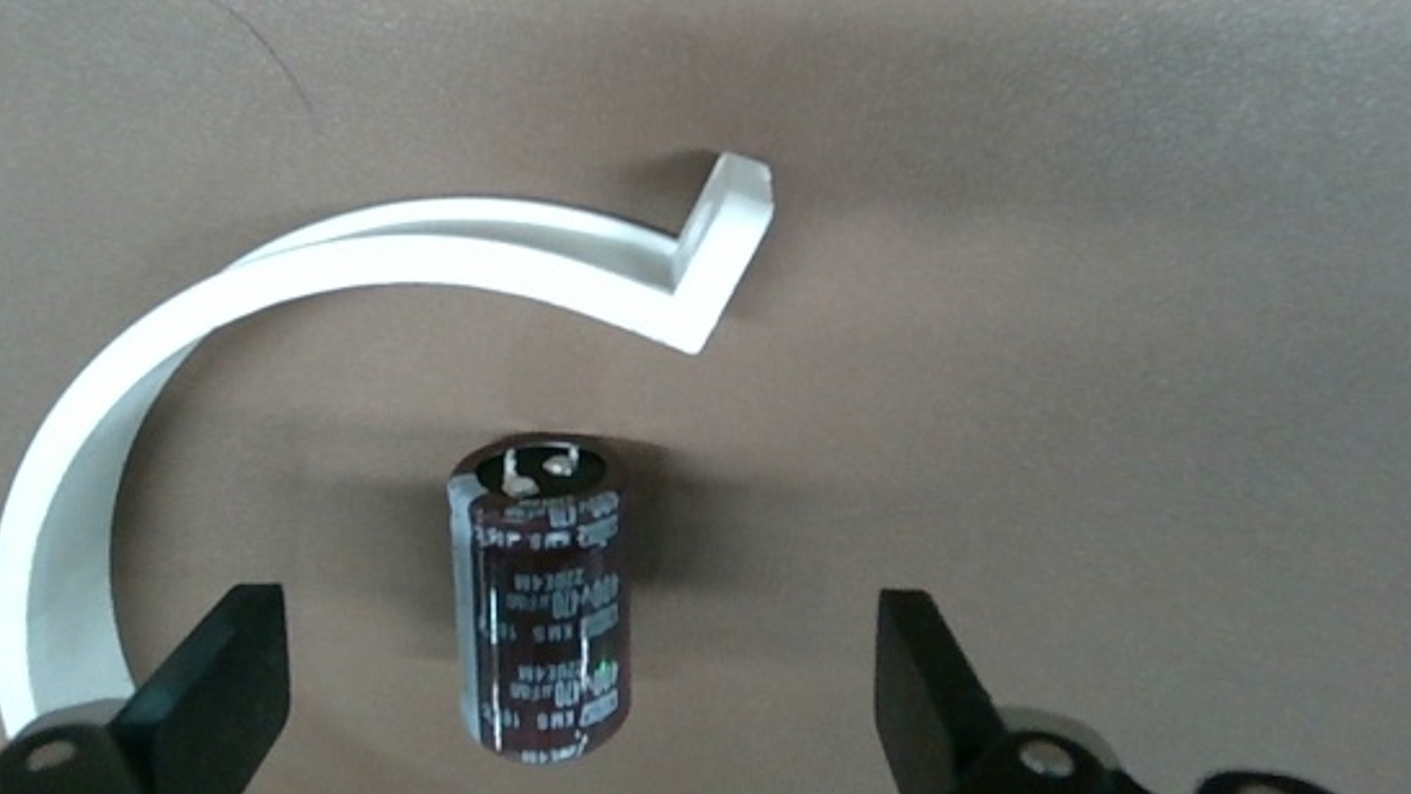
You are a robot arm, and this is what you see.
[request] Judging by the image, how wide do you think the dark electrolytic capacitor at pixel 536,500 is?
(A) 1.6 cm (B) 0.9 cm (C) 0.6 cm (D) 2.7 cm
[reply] D
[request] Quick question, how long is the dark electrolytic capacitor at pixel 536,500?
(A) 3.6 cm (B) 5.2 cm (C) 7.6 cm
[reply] B
